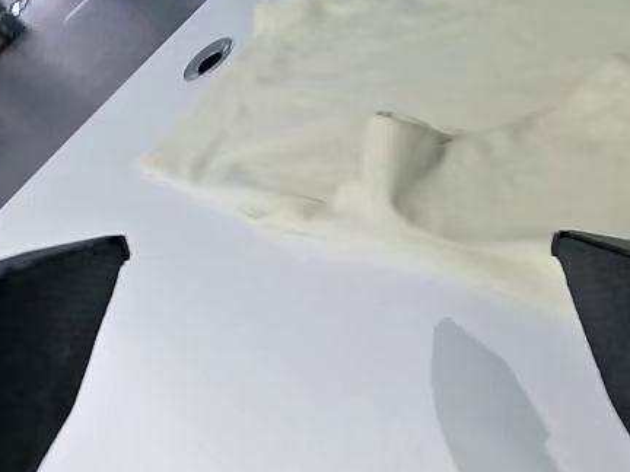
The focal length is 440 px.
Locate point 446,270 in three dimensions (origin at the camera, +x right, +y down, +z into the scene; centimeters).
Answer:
(6.0, 1.6, 19.5)

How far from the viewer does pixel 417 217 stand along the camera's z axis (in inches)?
8.61

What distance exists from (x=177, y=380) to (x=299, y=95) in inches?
9.34

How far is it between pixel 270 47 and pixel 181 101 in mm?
109

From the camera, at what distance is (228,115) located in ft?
1.357

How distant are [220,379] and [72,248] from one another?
16.5 centimetres

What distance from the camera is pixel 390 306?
0.203 metres

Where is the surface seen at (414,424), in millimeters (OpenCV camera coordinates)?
(38, 73, 166)

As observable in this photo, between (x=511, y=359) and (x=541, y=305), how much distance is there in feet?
0.082

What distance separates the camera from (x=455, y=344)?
17.4 centimetres

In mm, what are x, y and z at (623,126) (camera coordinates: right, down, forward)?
(140, -50, 185)

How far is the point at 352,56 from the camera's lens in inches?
14.37

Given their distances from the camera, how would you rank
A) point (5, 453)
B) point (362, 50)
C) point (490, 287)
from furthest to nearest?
point (362, 50) > point (490, 287) > point (5, 453)

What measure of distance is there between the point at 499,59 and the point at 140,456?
0.303 metres

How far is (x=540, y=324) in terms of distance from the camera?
159 mm

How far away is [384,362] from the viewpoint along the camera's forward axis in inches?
7.46

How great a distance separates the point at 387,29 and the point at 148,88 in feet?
0.998

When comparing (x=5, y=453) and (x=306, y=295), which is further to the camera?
(x=306, y=295)

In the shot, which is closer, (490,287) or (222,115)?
(490,287)

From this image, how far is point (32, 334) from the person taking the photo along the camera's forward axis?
3.09 inches

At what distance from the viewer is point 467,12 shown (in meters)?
0.313

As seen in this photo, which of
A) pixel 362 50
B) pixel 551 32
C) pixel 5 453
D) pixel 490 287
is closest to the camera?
pixel 5 453

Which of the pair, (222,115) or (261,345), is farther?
(222,115)
